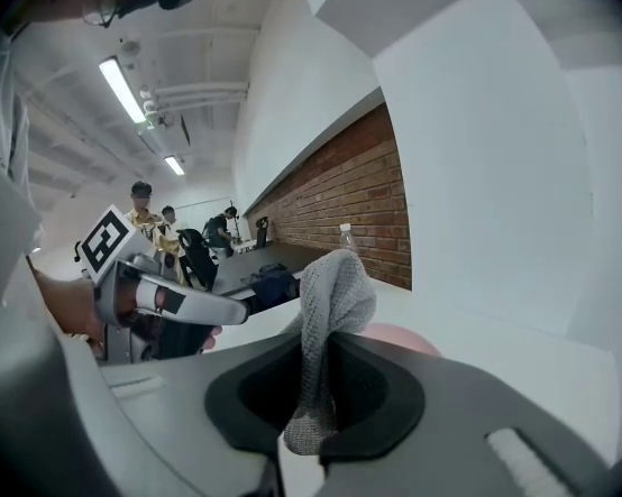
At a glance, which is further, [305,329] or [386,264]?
[386,264]

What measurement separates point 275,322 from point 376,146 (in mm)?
771

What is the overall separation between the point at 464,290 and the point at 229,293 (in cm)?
94.5

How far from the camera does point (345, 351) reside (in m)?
0.080

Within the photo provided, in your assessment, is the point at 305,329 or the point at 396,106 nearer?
the point at 305,329

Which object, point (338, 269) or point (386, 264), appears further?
point (386, 264)

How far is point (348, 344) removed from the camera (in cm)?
8.2

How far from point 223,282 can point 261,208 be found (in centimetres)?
199.7

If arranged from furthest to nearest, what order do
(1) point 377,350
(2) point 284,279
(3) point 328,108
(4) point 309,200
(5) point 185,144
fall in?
(5) point 185,144, (4) point 309,200, (2) point 284,279, (3) point 328,108, (1) point 377,350

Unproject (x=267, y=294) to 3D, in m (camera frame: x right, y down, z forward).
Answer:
(-0.235, 0.249, 0.893)

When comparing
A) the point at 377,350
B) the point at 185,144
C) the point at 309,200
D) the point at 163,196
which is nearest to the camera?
the point at 377,350

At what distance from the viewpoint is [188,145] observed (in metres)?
2.805

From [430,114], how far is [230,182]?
4916 mm

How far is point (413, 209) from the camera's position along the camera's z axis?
398mm

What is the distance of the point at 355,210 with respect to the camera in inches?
34.35

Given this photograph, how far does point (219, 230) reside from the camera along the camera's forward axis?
121.00 inches

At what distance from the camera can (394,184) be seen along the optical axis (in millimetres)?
622

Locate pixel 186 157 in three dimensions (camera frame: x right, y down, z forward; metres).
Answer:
(-2.922, -2.118, 3.236)

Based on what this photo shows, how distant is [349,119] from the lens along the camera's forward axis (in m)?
0.614

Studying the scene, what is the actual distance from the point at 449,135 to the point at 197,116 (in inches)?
134.79

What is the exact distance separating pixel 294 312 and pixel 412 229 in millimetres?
416

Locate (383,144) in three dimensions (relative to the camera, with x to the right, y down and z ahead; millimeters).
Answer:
(295, -432, 603)

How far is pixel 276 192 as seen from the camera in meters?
1.886
